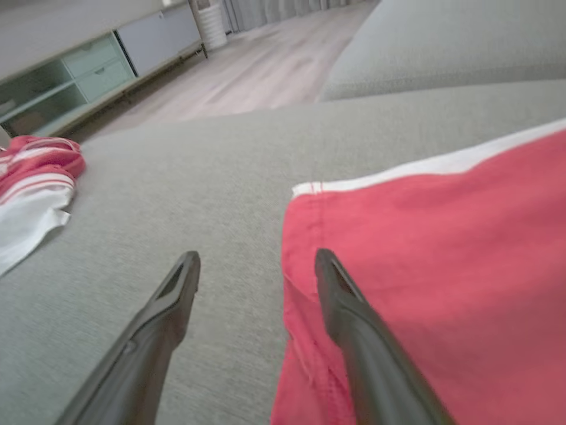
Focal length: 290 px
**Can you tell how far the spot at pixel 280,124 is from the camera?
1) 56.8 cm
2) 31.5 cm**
2

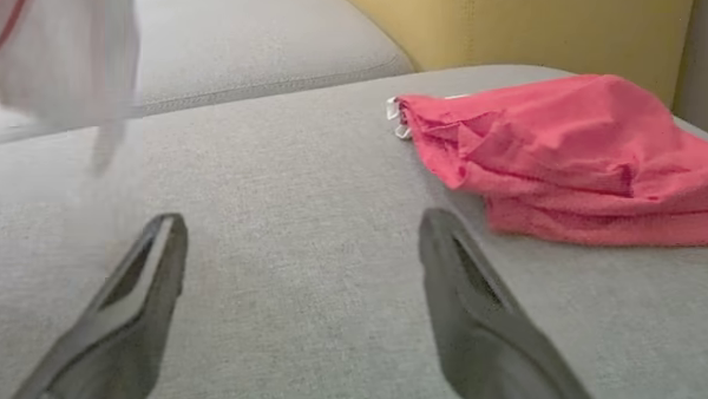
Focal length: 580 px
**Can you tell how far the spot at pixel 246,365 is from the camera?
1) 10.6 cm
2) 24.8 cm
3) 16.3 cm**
2

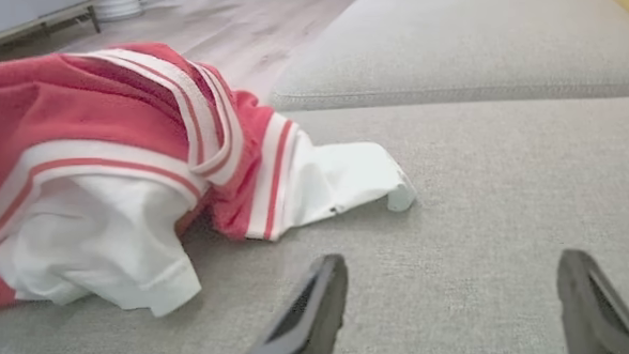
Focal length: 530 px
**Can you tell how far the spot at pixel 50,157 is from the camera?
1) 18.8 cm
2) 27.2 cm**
2

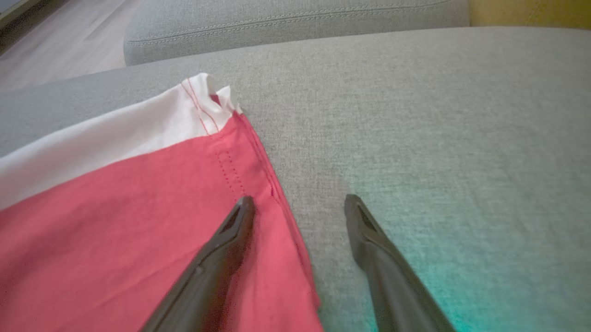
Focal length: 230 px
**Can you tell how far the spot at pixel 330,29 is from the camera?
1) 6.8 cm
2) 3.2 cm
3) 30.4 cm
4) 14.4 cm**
3

